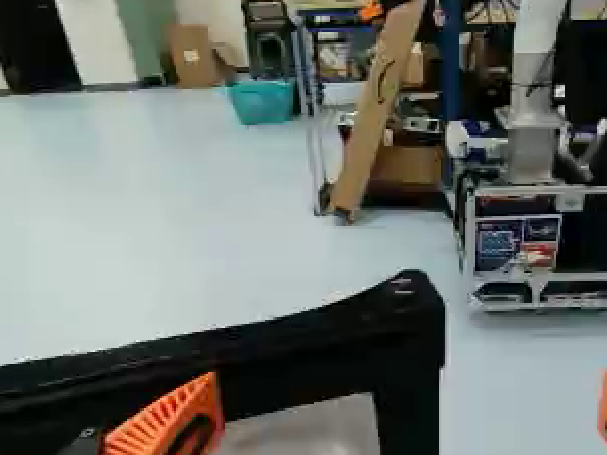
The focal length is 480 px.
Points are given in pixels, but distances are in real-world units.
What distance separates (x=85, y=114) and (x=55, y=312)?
12.541ft

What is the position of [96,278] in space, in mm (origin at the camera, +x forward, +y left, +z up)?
(2094, 790, -210)

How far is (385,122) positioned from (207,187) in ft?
4.048

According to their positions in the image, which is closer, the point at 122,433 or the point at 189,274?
the point at 122,433

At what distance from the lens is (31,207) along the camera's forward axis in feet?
9.759

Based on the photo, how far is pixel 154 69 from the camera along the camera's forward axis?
644.3 cm

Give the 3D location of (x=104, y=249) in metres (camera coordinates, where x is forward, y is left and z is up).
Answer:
(2.345, 0.846, -0.110)

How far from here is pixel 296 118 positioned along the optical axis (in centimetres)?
438.4

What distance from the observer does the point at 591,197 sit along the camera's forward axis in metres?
1.241

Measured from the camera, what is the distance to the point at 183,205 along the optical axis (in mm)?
2744

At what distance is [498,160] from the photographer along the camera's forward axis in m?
1.448

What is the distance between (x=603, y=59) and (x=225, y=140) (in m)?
2.689

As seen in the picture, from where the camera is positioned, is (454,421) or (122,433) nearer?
(122,433)

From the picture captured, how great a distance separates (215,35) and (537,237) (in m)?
5.988

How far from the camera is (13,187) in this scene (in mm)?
3351

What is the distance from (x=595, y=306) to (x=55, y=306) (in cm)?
185.8

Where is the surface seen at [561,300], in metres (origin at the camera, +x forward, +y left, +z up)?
(1.373, -0.801, -0.223)

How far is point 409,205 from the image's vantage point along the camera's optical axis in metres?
2.402

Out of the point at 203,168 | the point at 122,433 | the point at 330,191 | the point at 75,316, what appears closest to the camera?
the point at 122,433

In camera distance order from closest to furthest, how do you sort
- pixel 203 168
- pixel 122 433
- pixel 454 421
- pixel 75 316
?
pixel 122 433, pixel 454 421, pixel 75 316, pixel 203 168

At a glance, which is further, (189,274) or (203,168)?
(203,168)

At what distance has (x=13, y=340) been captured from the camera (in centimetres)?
173.3

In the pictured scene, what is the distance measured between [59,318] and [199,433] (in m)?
1.849
